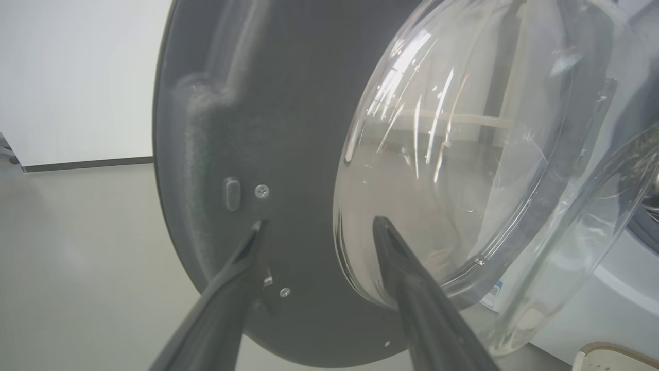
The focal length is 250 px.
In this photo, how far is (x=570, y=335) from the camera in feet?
1.48

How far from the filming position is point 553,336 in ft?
1.57

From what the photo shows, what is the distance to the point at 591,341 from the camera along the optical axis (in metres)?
0.42

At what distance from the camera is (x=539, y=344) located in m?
0.51
